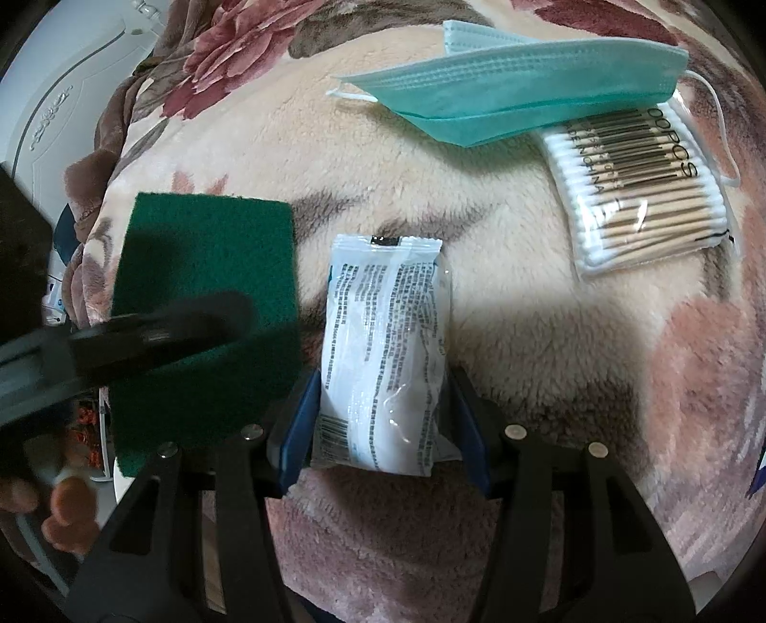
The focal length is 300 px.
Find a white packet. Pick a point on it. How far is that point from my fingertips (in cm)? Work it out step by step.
Where the fingertips would meet: at (380, 387), depth ≈ 12.9 cm
White packet: at (384, 355), depth ≈ 9.8 cm
Forward = object depth − fingertip depth = 9.8 − 12.9 = -3.1 cm
Right of the fingertips ≈ 0.1 cm
Down from the fingertips ≈ -2.0 cm
Total distance = √(forward² + right² + down²) = √((-3.1)² + 0.1² + (-2.0)²) = 3.7 cm
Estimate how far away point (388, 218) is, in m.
0.13
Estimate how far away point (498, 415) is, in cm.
8.1
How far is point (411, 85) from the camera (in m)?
0.09
